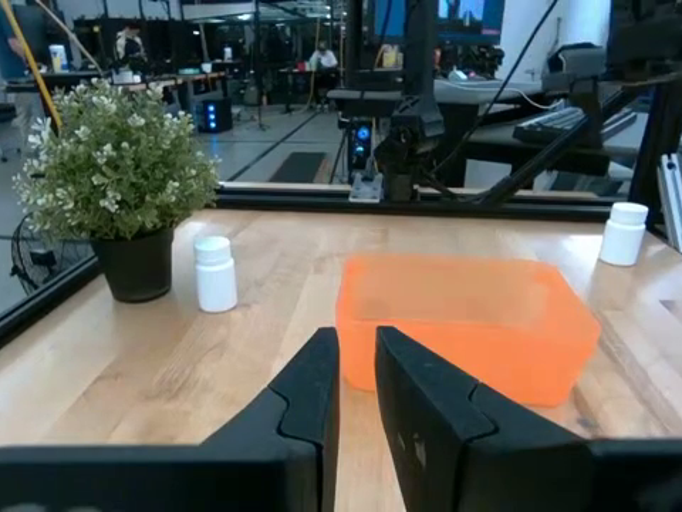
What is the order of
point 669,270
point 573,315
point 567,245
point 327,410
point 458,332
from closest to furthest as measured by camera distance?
point 327,410 < point 458,332 < point 573,315 < point 669,270 < point 567,245

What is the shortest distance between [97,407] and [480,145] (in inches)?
37.03

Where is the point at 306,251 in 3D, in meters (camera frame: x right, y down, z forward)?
(-0.047, -0.006, 0.602)

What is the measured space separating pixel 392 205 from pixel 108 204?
1.462 ft

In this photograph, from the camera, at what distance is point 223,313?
0.454 metres

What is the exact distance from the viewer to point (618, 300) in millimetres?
489

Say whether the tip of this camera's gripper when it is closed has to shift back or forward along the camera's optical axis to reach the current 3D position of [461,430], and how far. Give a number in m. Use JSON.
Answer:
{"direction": "back", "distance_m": 0.048}

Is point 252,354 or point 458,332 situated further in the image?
point 252,354

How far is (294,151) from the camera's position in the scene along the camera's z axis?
3628mm

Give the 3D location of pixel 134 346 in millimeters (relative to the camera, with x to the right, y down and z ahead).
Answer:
(-185, 81, 398)

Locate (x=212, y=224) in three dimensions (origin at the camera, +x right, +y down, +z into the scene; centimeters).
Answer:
(-19.8, -4.9, 69.2)

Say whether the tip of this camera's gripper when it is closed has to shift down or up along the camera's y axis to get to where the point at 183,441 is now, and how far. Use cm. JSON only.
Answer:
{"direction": "down", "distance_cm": 10.4}

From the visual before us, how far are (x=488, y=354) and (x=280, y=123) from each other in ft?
14.060

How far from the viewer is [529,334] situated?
32.7 cm

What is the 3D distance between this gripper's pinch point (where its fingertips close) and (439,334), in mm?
224

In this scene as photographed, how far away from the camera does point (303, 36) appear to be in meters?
4.128

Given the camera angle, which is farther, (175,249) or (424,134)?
(424,134)

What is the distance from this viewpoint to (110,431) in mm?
305

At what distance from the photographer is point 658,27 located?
0.473 metres

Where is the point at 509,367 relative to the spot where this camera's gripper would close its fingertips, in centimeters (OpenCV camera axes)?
(11.5, 5.8, 21.9)

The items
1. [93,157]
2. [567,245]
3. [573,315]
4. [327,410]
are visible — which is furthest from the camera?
[567,245]

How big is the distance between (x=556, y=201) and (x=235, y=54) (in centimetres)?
401.5

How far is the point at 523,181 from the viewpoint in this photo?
702 millimetres

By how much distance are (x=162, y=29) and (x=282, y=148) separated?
4.769 feet

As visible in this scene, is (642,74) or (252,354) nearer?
(252,354)

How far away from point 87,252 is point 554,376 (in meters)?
0.518

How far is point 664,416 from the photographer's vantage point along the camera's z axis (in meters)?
0.337
